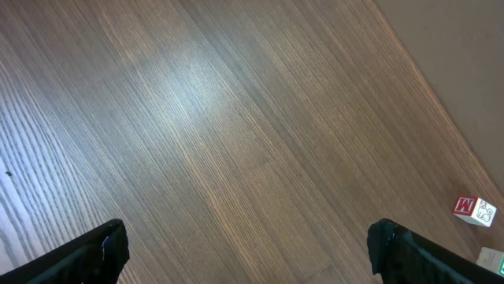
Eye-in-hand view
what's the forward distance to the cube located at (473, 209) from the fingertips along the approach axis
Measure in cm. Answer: 20.3 cm.
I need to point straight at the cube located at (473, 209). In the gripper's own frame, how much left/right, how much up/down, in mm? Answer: Right: 306 mm and down: 164 mm.
